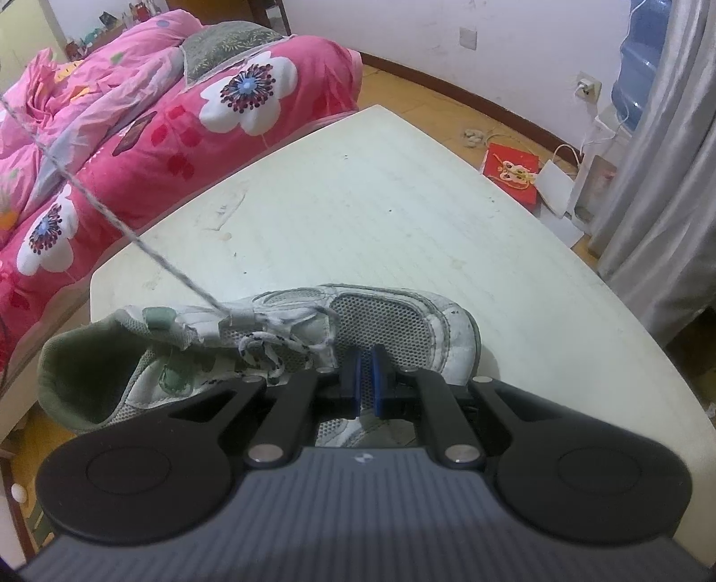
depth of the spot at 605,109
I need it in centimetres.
63.8 cm
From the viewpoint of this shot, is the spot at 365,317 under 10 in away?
Yes
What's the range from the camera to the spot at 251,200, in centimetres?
31.3 cm
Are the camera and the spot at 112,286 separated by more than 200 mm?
Yes
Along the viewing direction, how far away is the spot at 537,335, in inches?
8.1 in
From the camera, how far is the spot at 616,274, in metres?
0.683 m
